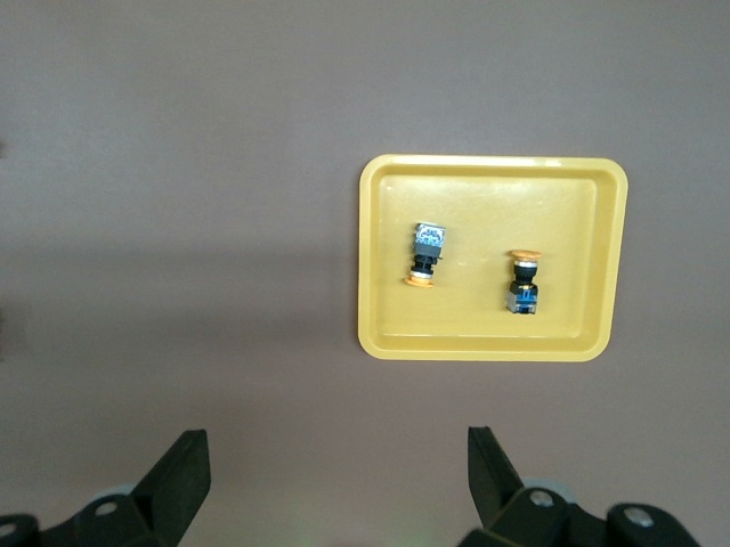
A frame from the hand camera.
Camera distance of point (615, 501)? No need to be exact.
It's about 0.66 meters away.
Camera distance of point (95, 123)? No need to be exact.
It's about 0.55 meters away.
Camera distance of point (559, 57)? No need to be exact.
It's about 0.54 meters away.
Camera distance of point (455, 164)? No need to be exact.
It's about 0.55 meters away.
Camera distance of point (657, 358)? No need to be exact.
It's about 0.61 meters away.
